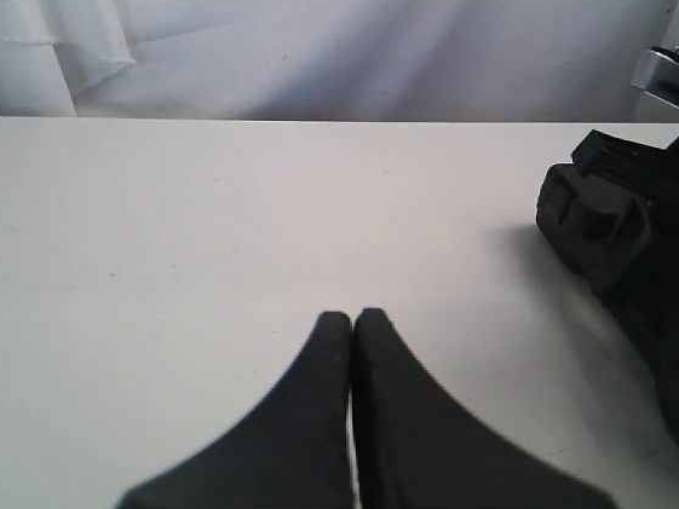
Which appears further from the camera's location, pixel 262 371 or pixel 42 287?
pixel 42 287

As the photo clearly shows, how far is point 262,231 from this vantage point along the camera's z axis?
0.492 metres

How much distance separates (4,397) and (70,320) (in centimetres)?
6.6

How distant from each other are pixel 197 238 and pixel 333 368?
408mm

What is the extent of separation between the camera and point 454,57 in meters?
0.817

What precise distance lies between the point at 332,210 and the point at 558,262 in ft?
0.624

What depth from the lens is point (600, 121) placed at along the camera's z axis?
0.879 m

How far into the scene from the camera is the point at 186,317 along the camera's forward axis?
40.6cm

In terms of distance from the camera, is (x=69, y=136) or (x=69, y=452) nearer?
(x=69, y=452)

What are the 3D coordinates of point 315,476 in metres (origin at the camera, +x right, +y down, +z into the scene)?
(-0.002, 0.022, 0.062)

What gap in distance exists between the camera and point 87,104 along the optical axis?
2.750 feet

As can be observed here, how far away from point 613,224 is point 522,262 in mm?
74

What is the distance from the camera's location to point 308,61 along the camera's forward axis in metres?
0.798

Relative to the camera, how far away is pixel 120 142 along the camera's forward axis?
24.91 inches

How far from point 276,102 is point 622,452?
64.3cm

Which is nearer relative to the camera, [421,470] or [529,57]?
[421,470]

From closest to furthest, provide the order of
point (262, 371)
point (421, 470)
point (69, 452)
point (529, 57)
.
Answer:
point (421, 470) < point (69, 452) < point (262, 371) < point (529, 57)

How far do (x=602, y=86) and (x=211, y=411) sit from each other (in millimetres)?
753

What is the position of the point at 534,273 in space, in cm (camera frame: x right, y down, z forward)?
(14.6, 1.4, 44.7)

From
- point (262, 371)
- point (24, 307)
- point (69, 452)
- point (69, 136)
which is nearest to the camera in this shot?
point (69, 452)

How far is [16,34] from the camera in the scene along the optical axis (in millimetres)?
712

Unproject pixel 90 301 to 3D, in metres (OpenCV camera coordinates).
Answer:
(-0.172, 0.032, 0.420)

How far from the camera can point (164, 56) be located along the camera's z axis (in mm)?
797
